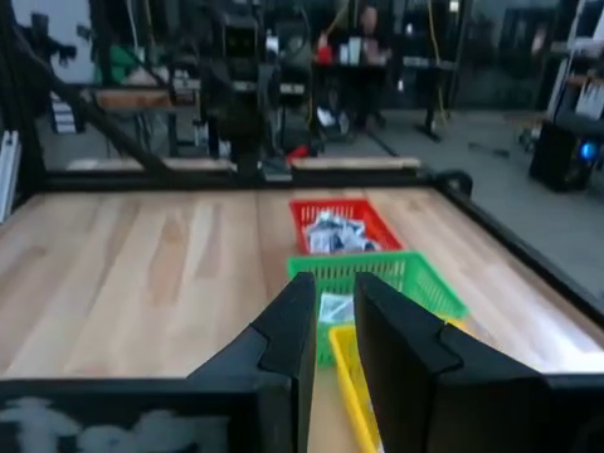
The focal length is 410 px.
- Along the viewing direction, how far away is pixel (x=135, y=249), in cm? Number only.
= 54.7
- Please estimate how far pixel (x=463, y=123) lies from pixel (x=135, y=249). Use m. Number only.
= 5.023
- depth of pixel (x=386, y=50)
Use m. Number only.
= 4.218
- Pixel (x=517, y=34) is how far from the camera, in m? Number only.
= 4.358
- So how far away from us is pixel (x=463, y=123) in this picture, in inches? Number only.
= 193.0
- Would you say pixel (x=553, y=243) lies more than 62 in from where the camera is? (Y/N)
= Y
